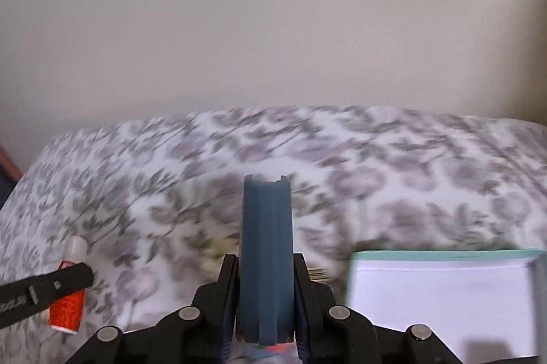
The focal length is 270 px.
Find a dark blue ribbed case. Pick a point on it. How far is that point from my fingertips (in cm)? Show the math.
Where the fingertips would meet: at (262, 265), depth ≈ 12.9 cm
Dark blue ribbed case: at (266, 268), depth ≈ 8.8 cm
Ahead = object depth - fingertip depth = 8.8 - 12.9 = -4.1 cm
Right of the fingertips ≈ 0.1 cm
Down from the fingertips ≈ -1.1 cm
Total distance = sqrt(ahead^2 + right^2 + down^2) = sqrt((-4.1)^2 + 0.1^2 + (-1.1)^2) = 4.2 cm
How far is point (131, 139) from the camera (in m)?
0.503
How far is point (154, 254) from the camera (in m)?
0.313
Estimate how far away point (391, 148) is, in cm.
33.0
